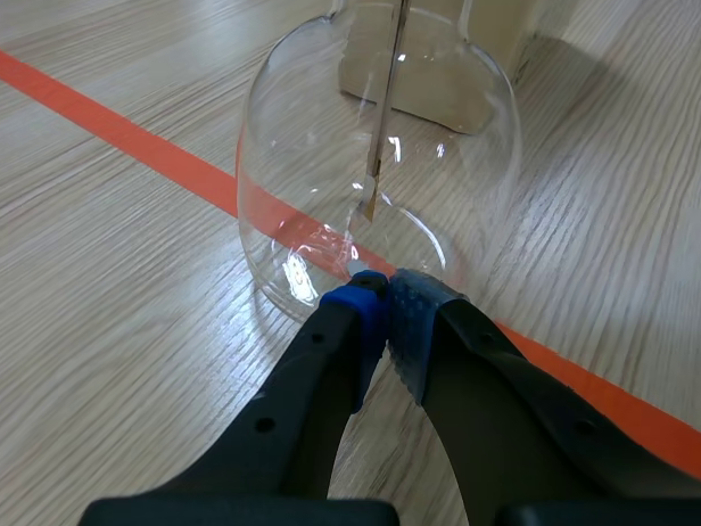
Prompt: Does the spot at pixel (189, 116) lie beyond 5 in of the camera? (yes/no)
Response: yes

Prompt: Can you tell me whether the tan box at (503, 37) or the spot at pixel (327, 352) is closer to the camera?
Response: spot at pixel (327, 352)

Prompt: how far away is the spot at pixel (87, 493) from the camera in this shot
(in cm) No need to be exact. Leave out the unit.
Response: 13

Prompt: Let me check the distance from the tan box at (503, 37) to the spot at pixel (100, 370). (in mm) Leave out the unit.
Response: 224

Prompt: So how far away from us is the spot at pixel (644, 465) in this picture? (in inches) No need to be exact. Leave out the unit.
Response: 2

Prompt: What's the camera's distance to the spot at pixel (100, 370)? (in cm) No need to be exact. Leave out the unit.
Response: 15

